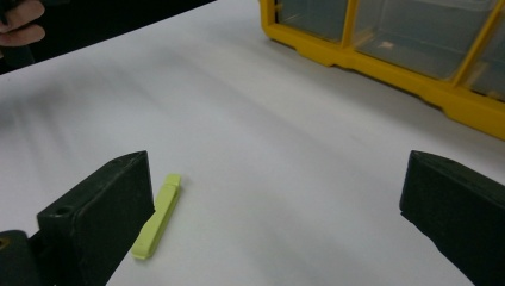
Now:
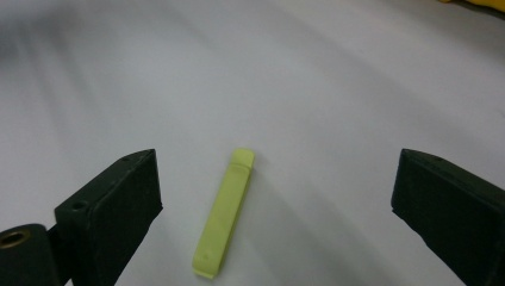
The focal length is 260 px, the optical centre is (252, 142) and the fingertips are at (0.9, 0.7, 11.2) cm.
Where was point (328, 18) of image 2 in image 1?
[249, 82]
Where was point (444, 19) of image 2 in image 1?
[326, 78]
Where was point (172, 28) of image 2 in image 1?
[135, 97]
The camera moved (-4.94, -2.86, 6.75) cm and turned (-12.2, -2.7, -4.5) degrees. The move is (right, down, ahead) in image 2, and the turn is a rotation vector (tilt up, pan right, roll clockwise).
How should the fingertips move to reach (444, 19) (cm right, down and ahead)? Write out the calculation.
Match in image 1: (326, 78)
Lens distortion: small
Without the rotation = (326, 78) rotated by (12.2, 2.7, 4.5) degrees = (353, 21)
Shift in x = 353 − 444 = -91 px
Pixels from centre = 353 − 252 = 101 px
Depth = (focal length × move right − pixels from centre × move ahead) / shift = (260 × (-4.94) − 101 × 6.75) / (-91) = (-1284.4 − 681.75) / (-91) = -1966.15 / (-91) = 21.6 cm
Right of the camera ≈ 16.2 cm
Down from the camera ≈ -10.3 cm
From the fingertips = (right, down, depth) − fingertips = (16.2, -10.3, 21.6) − (0.9, 0.7, 11.2) = (15.3, -11.0, 10.4) cm
Between the fingers? no
